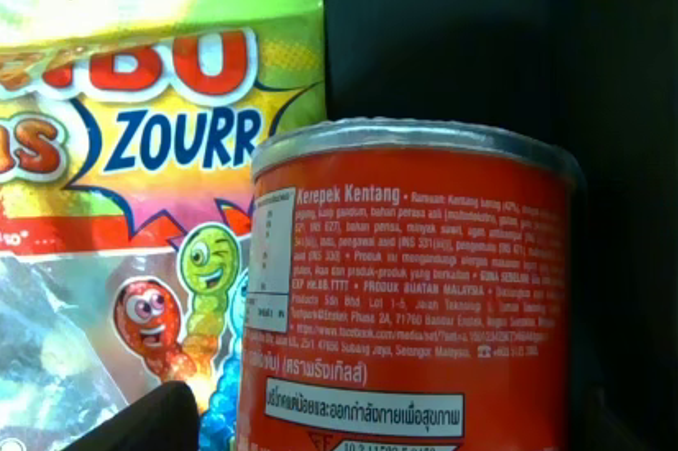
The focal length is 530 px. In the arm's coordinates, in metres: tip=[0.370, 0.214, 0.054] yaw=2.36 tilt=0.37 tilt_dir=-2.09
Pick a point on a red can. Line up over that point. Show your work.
Red can: pixel (404, 396)
Going straight down, the gripper lands at: (374, 422)
Gap right in the image: about 0.006 m
Gap up in the image: about 0.012 m
Image right, in the arm's axes = (cos(yaw), sin(yaw)) = (cos(2.36), sin(2.36)) = (-0.710, 0.704)
Image up, in the arm's axes = (-sin(yaw), cos(yaw)) = (-0.704, -0.710)
Move = gap right * image right + gap up * image up = 0.006 * (-0.710, 0.704) + 0.012 * (-0.704, -0.710) = (-0.013, -0.004) m
New position = tip + move = (0.370, 0.214) + (-0.013, -0.004) = (0.357, 0.210) m
Distance to move = sqrt((-0.013)^2 + (-0.004)^2) = 0.014 m
Lined up already (within 0.02 m)? 0.014 < 0.02, so yes
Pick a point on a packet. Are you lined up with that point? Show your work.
Packet: pixel (87, 68)
Going straight down, the gripper lands at: (374, 422)
Gap right in the image: about -0.070 m
Gap up in the image: about 0.070 m
Image right, in the arm's axes = (cos(yaw), sin(yaw)) = (cos(2.36), sin(2.36)) = (-0.710, 0.704)
Image up, in the arm's axes = (-sin(yaw), cos(yaw)) = (-0.704, -0.710)
Move = gap right * image right + gap up * image up = -0.070 * (-0.710, 0.704) + 0.070 * (-0.704, -0.710) = (0.000, -0.099) m
New position = tip + move = (0.370, 0.214) + (0.000, -0.099) = (0.370, 0.115) m
Distance to move = sqrt(0.000^2 + (-0.099)^2) = 0.099 m
Lined up (within 0.02 m)? 0.099 >= 0.02, so no
